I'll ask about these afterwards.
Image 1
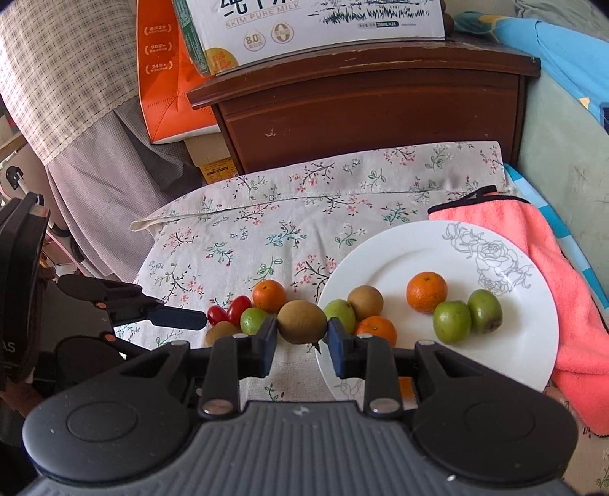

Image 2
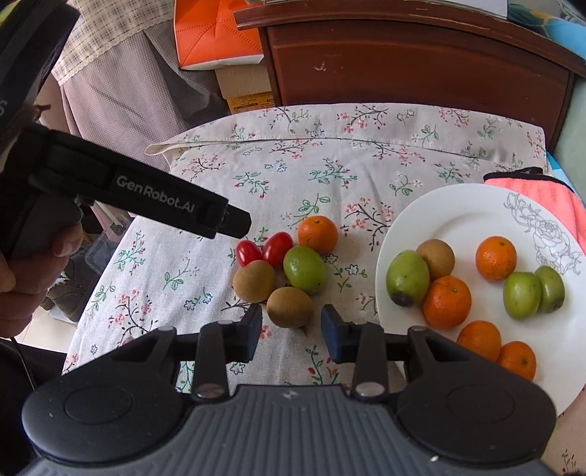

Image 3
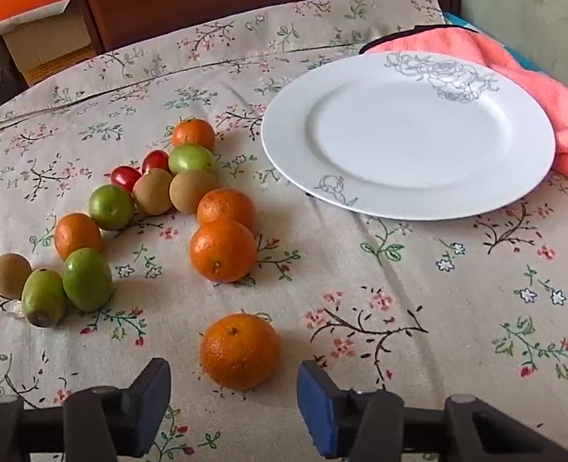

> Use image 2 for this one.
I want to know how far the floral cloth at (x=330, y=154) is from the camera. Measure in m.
0.294
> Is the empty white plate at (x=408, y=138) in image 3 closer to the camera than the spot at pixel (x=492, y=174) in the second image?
no
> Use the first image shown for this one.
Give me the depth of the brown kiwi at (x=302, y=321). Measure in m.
0.135
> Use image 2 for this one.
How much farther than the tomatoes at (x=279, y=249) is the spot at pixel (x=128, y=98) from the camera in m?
0.201
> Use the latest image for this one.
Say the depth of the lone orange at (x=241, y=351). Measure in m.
0.178
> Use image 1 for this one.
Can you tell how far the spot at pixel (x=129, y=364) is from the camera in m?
0.069
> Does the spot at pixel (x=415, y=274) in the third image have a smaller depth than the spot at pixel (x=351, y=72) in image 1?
yes
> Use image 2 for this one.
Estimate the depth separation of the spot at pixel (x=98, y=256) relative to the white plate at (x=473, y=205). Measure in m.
0.429
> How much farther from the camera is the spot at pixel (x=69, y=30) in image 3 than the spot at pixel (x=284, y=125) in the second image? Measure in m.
0.209
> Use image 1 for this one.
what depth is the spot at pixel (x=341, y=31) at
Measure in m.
0.289
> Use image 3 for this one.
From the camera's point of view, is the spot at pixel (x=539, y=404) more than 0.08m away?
yes
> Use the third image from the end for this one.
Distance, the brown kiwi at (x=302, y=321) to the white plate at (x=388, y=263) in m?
0.144
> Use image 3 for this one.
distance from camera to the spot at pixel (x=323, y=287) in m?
0.225
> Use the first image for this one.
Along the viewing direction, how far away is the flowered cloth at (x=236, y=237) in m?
0.352
